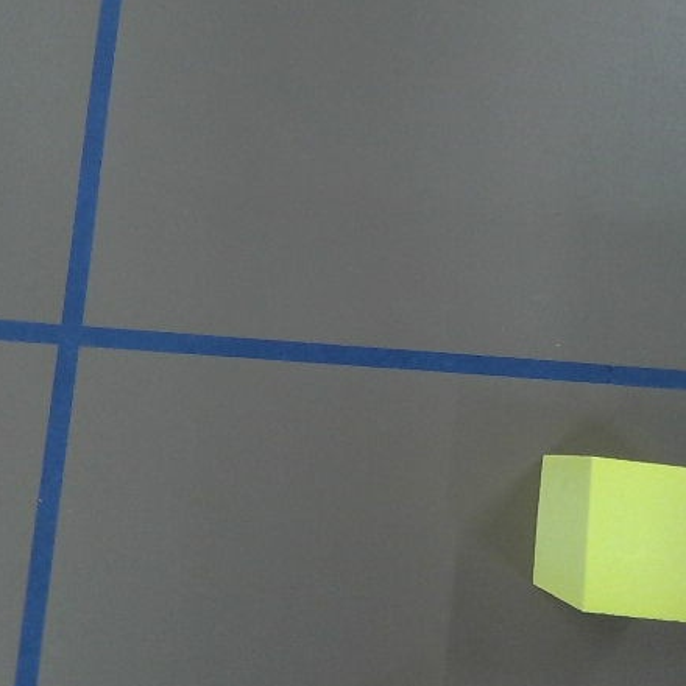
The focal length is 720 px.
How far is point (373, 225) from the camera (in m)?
0.367
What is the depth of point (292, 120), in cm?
37.1
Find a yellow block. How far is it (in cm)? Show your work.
Location: (632, 533)
Edges: (627, 614), (642, 464)
Apparent size = √((642 − 627)² + (614 − 464)²) = 151 px
Physical size ≈ 6.1 cm
Distance = focal length × physical size / apparent size = 720 × 6.1 / 151 = 29.1 cm
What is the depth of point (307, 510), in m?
0.348
